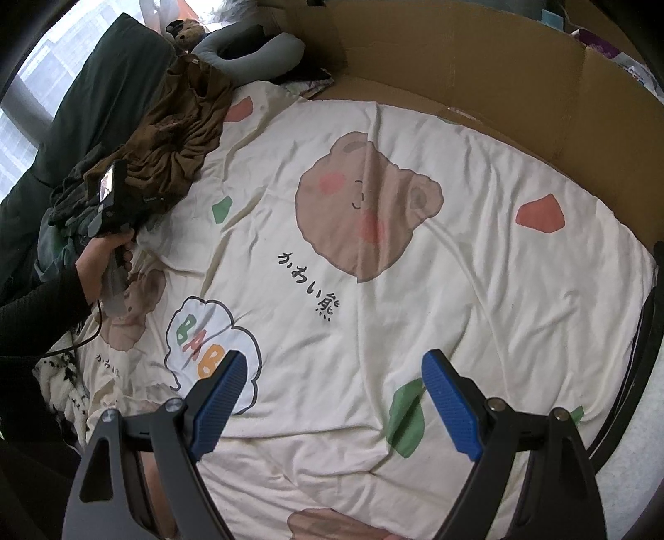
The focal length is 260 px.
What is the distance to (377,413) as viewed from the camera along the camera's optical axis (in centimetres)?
20.2

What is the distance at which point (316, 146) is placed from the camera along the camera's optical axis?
35.7 centimetres

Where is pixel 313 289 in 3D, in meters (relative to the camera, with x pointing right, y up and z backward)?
(-0.021, -0.009, -0.272)

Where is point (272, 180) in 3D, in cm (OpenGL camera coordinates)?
(-9.0, 15.0, -35.4)

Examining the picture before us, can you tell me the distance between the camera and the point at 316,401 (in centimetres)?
22.2

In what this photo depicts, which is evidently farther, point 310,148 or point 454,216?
point 310,148

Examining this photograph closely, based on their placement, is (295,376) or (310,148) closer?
(295,376)

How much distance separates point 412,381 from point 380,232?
0.513 ft

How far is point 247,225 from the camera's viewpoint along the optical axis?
337 millimetres

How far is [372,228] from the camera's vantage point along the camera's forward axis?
274 millimetres

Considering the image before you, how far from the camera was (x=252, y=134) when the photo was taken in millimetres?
414

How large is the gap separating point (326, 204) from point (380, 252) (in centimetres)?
9.7

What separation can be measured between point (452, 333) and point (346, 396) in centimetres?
11.4

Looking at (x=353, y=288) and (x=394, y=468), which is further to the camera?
(x=353, y=288)

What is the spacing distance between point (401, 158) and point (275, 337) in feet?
0.89

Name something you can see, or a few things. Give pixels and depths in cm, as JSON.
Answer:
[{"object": "whole bear-print sheet", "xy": [415, 290], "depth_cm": 23.8}]

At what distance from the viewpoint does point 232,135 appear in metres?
0.42

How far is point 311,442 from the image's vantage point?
20.6 centimetres
